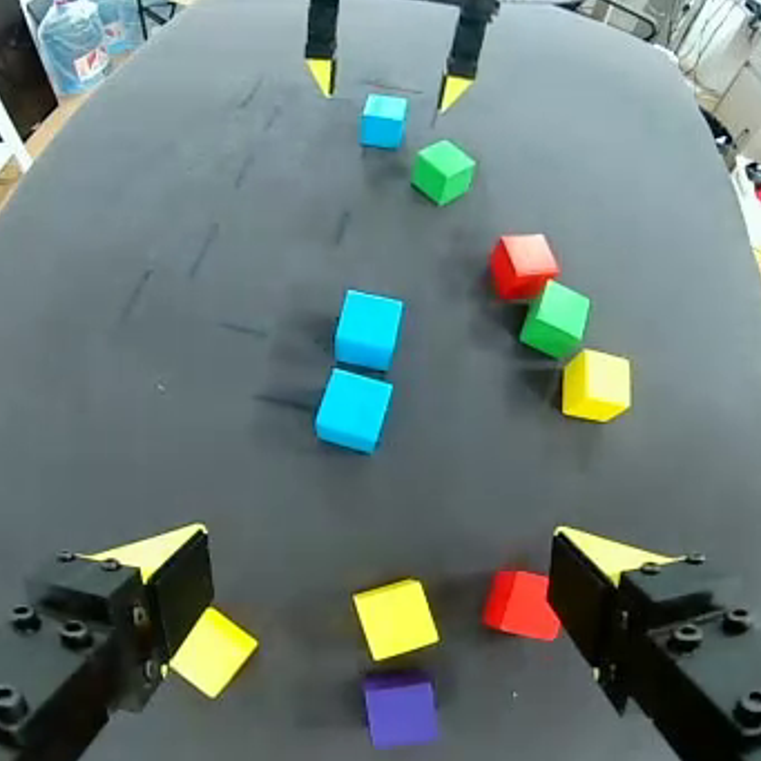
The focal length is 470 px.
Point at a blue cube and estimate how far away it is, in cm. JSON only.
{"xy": [353, 398], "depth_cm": 22.6}
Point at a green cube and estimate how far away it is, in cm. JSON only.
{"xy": [559, 318], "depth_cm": 25.3}
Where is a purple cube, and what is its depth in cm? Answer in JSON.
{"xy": [398, 697], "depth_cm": 16.9}
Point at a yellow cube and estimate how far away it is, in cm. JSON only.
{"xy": [393, 614], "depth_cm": 18.6}
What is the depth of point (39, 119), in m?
1.33
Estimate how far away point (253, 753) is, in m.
0.17
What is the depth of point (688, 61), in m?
1.70
